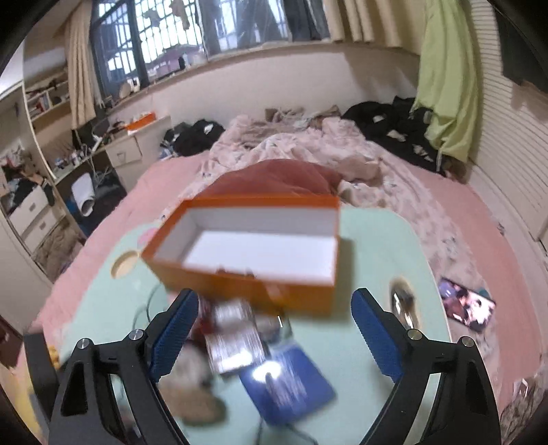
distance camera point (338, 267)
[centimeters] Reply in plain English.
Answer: I'd estimate 25.9 cm.
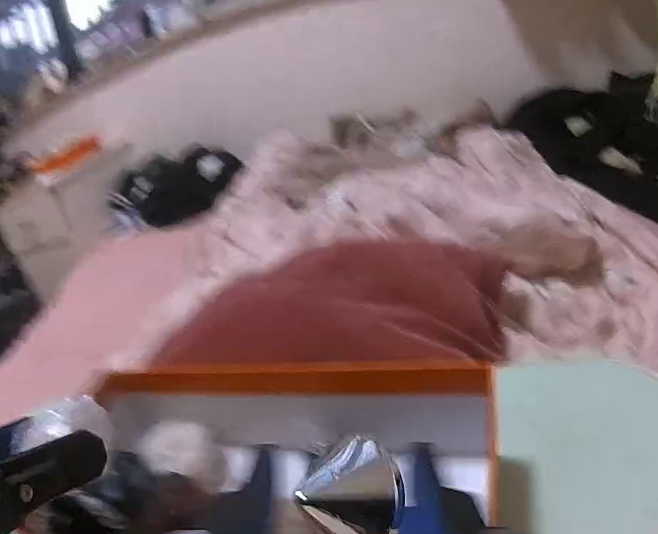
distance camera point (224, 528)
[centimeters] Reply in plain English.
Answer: I'd estimate 7.3 cm.
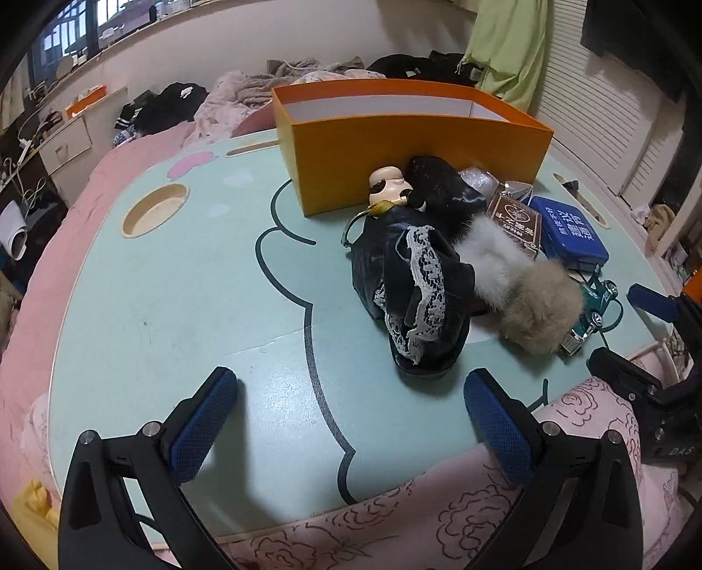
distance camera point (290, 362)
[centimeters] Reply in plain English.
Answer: I'd estimate 12.2 cm.
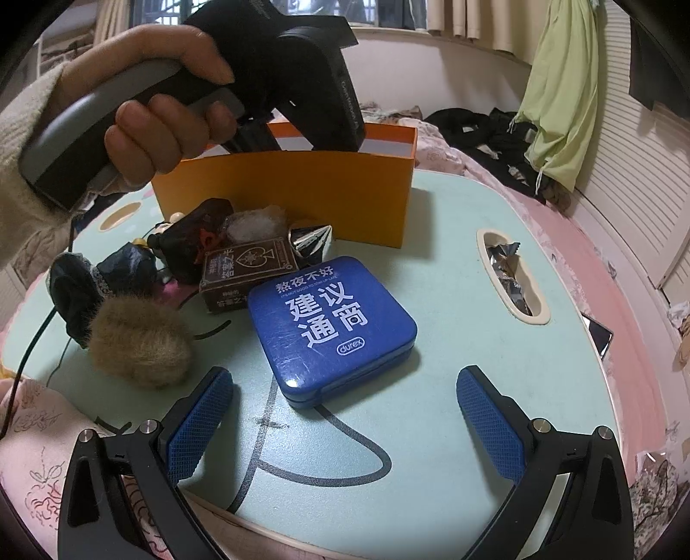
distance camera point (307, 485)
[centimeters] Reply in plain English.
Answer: I'd estimate 8.8 cm.
